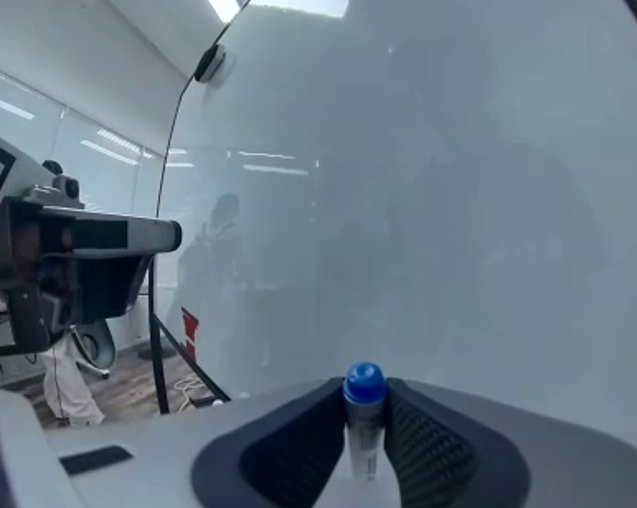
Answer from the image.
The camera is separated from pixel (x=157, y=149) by 286.4 centimeters.
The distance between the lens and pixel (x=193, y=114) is 64.9 centimeters.
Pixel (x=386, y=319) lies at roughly 16.1 centimeters from the camera.
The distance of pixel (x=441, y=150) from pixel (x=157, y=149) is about 369.0 centimeters.
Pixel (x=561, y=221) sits 8.6 centimeters from the camera.
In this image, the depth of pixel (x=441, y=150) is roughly 13.7 centimeters.
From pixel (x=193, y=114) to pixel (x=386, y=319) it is 77.8 centimeters.
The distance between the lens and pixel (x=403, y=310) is 15.2 centimeters.
